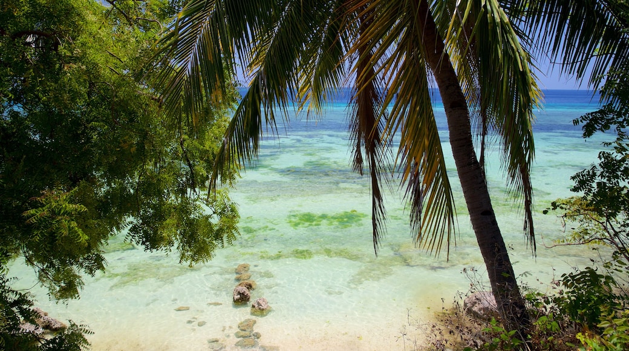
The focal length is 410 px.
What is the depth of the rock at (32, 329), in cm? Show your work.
Edges: (20, 326), (44, 331)
Real size ≈ 38.1 cm
Apparent size = √((44 - 20)² + (331 - 326)²) = 25 px
Depth = focal length · real size / apparent size = 410 · 38.1 / 25 = 624.8 cm
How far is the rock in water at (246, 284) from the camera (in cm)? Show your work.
Edges: (239, 282), (255, 287)
Real size ≈ 32.5 cm
Apparent size = √((255 - 239)² + (287 - 282)²) = 17 px
Depth = focal length · real size / apparent size = 410 · 32.5 / 17 = 783.8 cm
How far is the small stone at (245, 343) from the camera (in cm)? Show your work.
Edges: (235, 344), (257, 342)
Real size ≈ 34.1 cm
Apparent size = √((257 - 235)² + (344 - 342)²) = 22 px
Depth = focal length · real size / apparent size = 410 · 34.1 / 22 = 635.5 cm
